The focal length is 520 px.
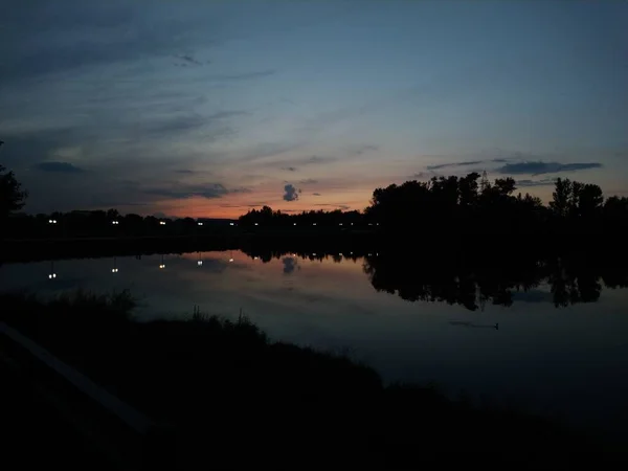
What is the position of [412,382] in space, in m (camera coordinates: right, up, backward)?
(2.84, -4.23, -15.02)

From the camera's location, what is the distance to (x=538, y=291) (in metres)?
38.2

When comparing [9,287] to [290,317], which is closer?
[290,317]

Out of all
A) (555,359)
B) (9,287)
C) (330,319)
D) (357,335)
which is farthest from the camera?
(9,287)

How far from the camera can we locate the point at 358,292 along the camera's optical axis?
3888cm

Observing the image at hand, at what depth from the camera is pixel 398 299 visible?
33750mm

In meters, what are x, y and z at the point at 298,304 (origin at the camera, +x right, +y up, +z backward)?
(-0.96, -4.33, -32.94)

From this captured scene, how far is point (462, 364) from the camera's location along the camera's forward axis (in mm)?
17812

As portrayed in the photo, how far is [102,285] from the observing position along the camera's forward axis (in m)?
41.0

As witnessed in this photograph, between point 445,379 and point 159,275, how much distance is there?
129 feet

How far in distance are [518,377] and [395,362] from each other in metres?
3.97

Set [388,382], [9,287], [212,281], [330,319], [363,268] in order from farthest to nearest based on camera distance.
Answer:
[363,268] > [212,281] > [9,287] > [330,319] > [388,382]

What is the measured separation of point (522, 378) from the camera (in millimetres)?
16531

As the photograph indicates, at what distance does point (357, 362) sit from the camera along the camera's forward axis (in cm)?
1612

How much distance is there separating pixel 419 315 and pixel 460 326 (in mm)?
3091

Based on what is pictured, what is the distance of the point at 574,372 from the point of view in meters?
17.3

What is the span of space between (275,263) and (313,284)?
88.3ft

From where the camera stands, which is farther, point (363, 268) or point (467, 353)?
point (363, 268)

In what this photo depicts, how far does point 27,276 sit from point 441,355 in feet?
125

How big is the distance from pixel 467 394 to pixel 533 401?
1841 mm

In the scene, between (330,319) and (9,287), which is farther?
(9,287)

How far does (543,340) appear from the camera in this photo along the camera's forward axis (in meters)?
22.1

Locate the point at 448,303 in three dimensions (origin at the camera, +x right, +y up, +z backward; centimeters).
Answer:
(828, -415, -3212)
